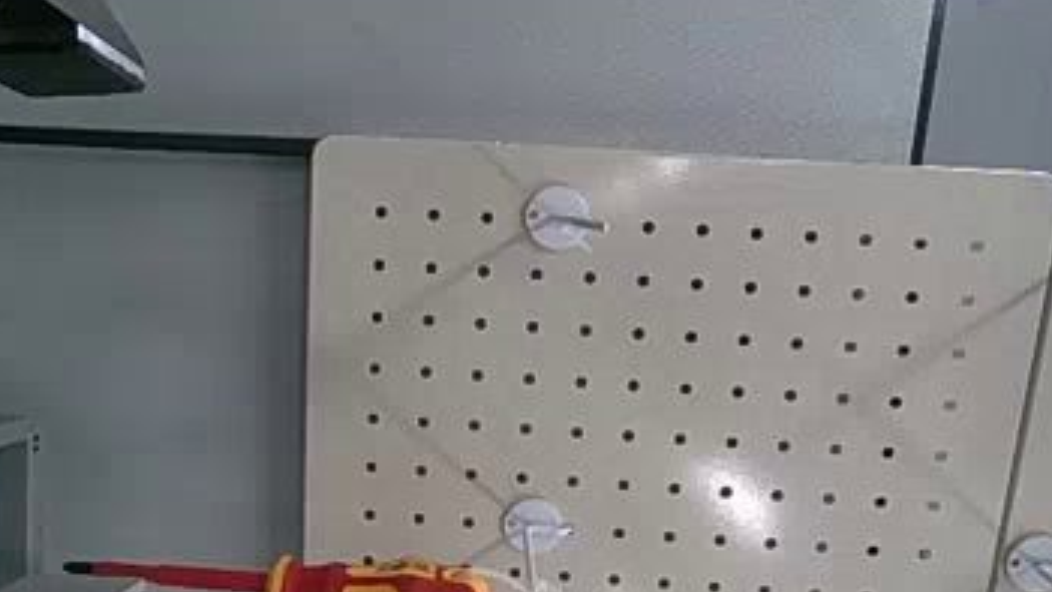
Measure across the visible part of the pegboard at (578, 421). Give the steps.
Physical size ≈ 39.3 cm
Edge pixels: (307, 415), (1013, 432)
Size in the image = sqrt((1013 - 307)^2 + (432 - 415)^2) = 706 px
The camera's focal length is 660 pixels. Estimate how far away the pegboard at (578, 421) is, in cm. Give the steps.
Depth = focal length * physical size / size in the image = 660 * 39.3 / 706 = 36.7 cm
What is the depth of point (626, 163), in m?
0.34
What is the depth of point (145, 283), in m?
0.40
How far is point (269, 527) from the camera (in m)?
0.42
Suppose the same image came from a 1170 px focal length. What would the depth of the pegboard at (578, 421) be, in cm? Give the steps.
Depth = focal length * physical size / size in the image = 1170 * 39.3 / 706 = 65.1 cm
